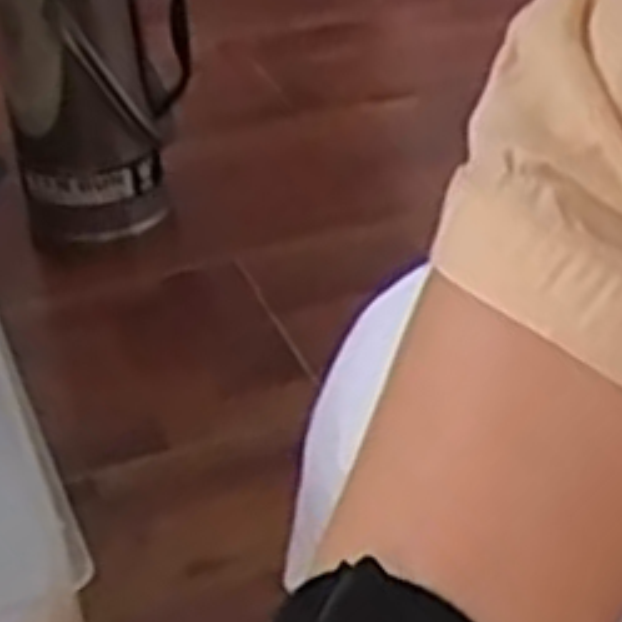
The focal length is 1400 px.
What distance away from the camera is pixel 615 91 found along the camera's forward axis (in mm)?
315

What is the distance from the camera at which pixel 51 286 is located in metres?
1.43

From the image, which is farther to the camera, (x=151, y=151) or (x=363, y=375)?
(x=151, y=151)

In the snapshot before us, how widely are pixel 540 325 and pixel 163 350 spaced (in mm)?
1114

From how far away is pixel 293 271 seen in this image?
4.494ft

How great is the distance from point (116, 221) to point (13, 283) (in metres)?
0.14

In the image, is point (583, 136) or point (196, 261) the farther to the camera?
point (196, 261)

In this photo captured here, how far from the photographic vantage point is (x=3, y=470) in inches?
16.30

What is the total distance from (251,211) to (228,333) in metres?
0.18

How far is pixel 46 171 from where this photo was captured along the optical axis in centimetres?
142.2

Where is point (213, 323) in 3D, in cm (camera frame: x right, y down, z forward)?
(-10.0, 1.4, 145.6)

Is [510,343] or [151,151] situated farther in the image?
[151,151]

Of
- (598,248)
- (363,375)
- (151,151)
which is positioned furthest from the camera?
(151,151)

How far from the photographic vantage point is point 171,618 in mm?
977

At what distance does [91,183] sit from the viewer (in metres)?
1.44

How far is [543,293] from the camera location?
12.54 inches

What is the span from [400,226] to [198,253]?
0.22 metres

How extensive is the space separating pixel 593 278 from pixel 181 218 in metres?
1.21

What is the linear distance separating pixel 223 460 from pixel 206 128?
0.55m

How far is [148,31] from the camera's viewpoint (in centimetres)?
143.1

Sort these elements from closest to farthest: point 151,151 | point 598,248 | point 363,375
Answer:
point 598,248 → point 363,375 → point 151,151

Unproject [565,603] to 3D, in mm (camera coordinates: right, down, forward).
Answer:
(55, 63, 299)

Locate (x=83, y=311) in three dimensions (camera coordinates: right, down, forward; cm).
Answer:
(-22.8, 0.1, 142.5)
